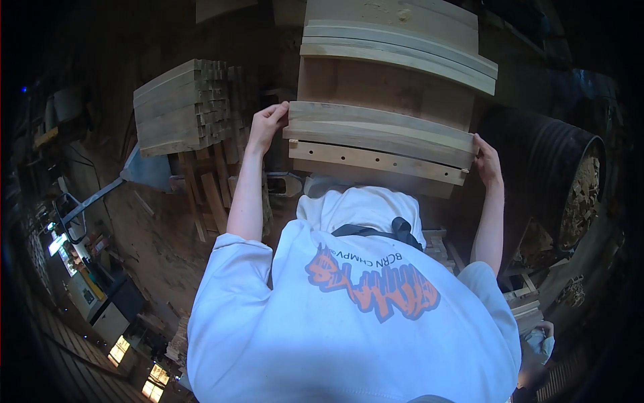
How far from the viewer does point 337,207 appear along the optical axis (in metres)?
0.485

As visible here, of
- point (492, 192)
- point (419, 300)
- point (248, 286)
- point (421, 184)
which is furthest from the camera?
point (421, 184)

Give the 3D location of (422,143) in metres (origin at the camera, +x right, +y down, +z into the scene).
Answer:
(0.226, -0.135, 0.421)

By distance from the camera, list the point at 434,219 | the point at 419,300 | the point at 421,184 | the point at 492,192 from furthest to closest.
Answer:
the point at 434,219, the point at 421,184, the point at 492,192, the point at 419,300

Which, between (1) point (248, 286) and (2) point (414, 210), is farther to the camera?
(2) point (414, 210)

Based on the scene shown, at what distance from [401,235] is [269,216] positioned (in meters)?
1.041

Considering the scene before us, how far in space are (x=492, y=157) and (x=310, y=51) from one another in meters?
0.487

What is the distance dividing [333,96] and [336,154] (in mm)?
143

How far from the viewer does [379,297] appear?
23.1cm

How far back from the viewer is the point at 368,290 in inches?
9.51

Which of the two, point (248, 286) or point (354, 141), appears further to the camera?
point (354, 141)

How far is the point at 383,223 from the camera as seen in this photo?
418mm

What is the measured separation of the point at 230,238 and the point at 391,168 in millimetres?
381

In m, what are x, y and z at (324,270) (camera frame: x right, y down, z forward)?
(0.001, 0.079, 0.234)

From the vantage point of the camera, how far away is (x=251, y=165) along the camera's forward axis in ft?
1.365

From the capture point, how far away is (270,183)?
1.406 m

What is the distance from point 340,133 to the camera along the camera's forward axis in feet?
1.460

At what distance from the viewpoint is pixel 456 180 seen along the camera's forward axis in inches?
17.64

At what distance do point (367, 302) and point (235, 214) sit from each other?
297 millimetres

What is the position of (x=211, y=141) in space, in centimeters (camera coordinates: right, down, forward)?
(-45.6, -25.3, 73.0)

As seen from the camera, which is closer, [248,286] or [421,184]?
[248,286]

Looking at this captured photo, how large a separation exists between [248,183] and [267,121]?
138 millimetres

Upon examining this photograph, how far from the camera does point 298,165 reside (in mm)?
540
